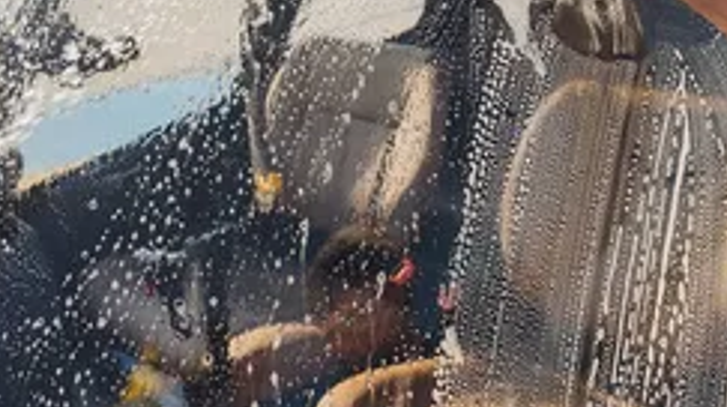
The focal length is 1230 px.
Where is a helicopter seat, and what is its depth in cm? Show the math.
Position in the image: (339, 160)
Endpoints: (249, 327), (402, 46)
Span in the image = sqrt((402 - 249)**2 + (327 - 46)**2) = 320 px
Real span ~ 58.0 cm
Depth = focal length * real span / span in the image = 1230 * 58.0 / 320 = 222.9 cm
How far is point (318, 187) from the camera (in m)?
2.168
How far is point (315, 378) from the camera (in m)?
2.071
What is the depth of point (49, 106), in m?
2.040
